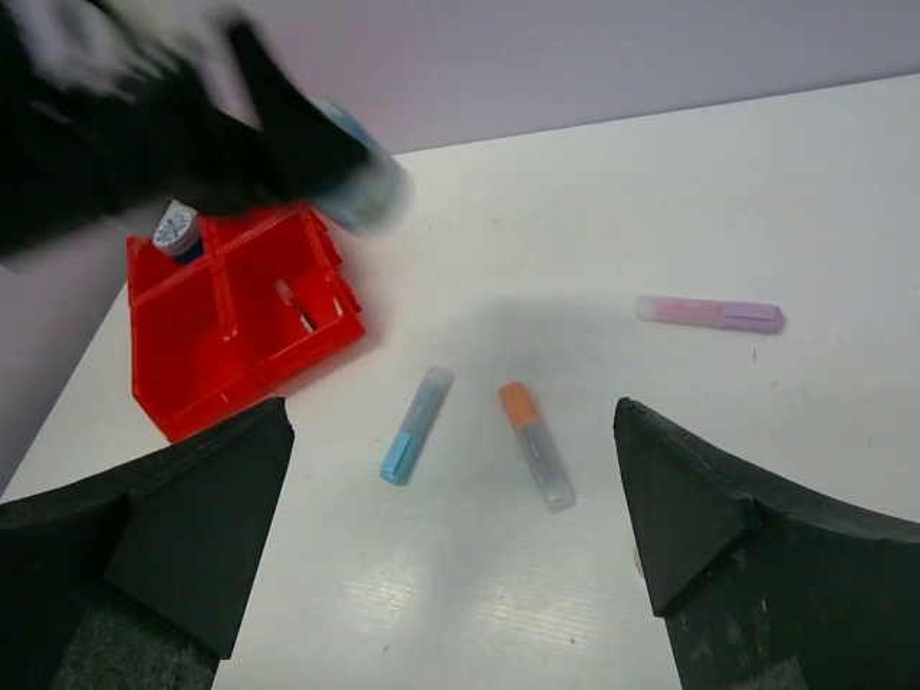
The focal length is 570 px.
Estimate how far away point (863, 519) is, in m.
0.072
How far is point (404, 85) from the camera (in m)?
0.679
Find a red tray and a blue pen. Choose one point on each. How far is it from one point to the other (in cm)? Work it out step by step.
Red tray: pixel (187, 331), depth ≈ 68.9 cm
Blue pen: pixel (404, 452), depth ≈ 50.8 cm
Offset across the image ≈ 31.0 cm
Depth offset = 68.9 − 50.8 = 18.1 cm
Distance = √(offset across the image² + depth offset²) = √(31.0² + 18.1²) = 35.9 cm
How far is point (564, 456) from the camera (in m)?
0.473
